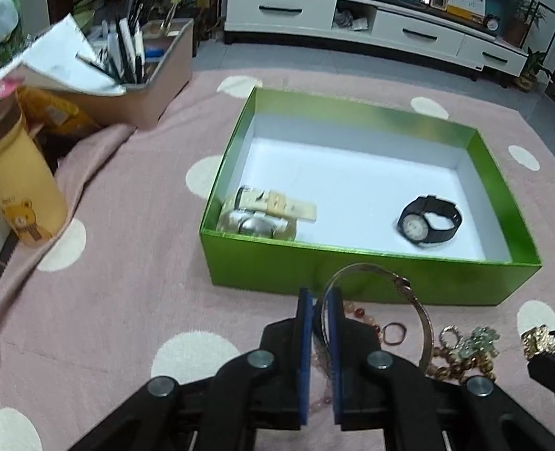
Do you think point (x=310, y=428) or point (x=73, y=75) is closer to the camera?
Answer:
point (x=310, y=428)
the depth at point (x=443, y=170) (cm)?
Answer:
37.9 centimeters
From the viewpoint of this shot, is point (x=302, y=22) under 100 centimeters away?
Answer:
no
